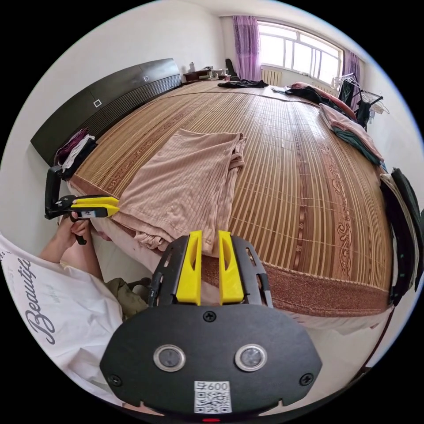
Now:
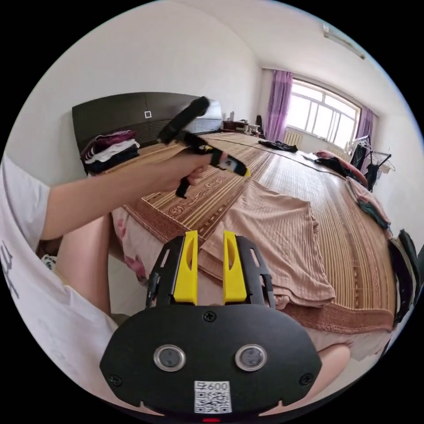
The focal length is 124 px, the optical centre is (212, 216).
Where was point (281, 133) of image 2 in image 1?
[256, 71]
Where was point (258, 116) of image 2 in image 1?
[227, 59]
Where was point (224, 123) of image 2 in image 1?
[185, 75]
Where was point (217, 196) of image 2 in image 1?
[142, 159]
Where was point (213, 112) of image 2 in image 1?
[170, 70]
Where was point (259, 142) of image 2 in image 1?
[218, 85]
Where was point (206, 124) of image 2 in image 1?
[164, 84]
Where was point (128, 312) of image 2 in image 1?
[132, 278]
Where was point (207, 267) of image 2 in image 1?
[121, 221]
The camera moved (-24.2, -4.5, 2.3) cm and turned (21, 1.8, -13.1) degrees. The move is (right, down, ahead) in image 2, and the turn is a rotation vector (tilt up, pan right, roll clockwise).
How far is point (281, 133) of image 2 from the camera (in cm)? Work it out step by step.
Match in image 1: (256, 71)
Lens distortion: too large to triangulate
Depth: about 272.5 cm
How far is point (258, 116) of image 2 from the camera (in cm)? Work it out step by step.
Match in image 1: (227, 59)
Lens distortion: too large to triangulate
Depth: about 285.9 cm
